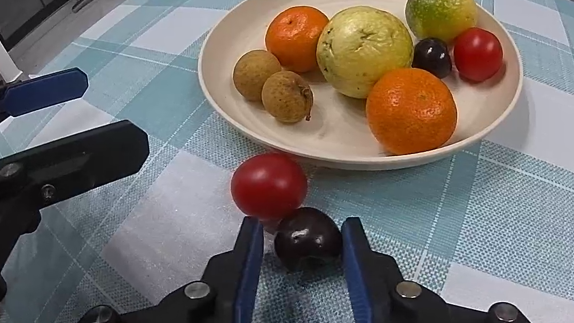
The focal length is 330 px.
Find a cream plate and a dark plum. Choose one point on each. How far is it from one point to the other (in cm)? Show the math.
Cream plate: pixel (232, 46), depth: about 21.6 cm
Dark plum: pixel (307, 239), depth: about 11.5 cm
Offset in the image plane: about 11.4 cm
Depth offset = 21.6 - 11.5 = 10.1 cm
Total distance = sqrt(offset in the image plane^2 + depth offset^2) = sqrt(11.4^2 + 10.1^2) = 15.2 cm
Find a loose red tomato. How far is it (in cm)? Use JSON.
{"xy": [268, 185], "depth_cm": 12.7}
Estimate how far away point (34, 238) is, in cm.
14.9
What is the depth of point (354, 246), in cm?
10.1
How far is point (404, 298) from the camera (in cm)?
7.4
